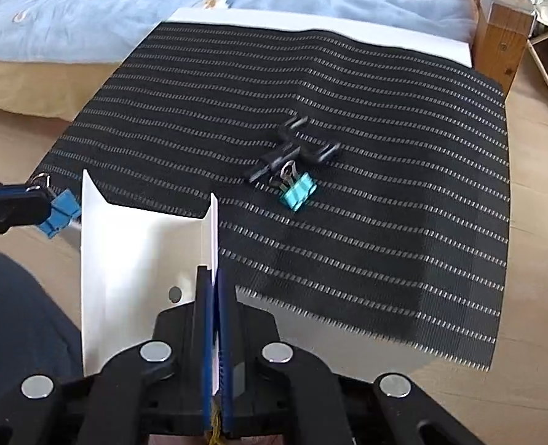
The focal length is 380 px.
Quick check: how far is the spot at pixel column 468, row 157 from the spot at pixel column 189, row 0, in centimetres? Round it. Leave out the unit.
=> 54
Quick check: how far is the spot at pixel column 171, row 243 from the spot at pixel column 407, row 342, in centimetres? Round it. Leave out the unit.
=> 17
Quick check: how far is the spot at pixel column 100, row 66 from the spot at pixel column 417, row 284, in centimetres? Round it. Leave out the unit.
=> 66
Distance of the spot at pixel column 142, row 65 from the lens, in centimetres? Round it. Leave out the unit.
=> 39
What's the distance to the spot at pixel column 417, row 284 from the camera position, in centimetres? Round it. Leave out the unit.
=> 24
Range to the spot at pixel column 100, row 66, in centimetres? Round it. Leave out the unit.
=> 62
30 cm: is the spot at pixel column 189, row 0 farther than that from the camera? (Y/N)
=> Y
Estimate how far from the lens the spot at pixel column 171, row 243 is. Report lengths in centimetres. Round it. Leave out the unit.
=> 13
